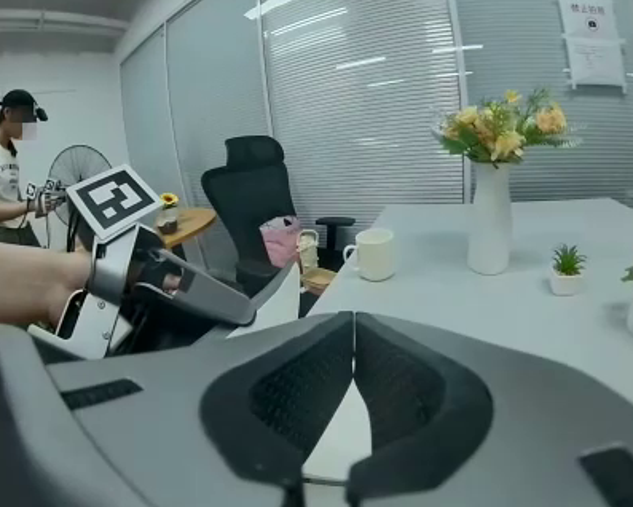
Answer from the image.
(1) I want to know how far the point at [377, 385] is from the camera.
Solution: 9.9 cm.
(2) Okay, the point at [389, 282] versus the point at [343, 177]: which one's closer to the camera?
Solution: The point at [389, 282].
(3) Is the point at [507, 255] nearer the camera than the point at [201, 24], or is it the reverse?
Solution: The point at [507, 255].
(4) Work out how far the point at [211, 263] is from the camera's viewpoint.
Solution: 231.3 cm.
(5) Give me the depth of the point at [340, 300].
Solution: 48.3 cm.
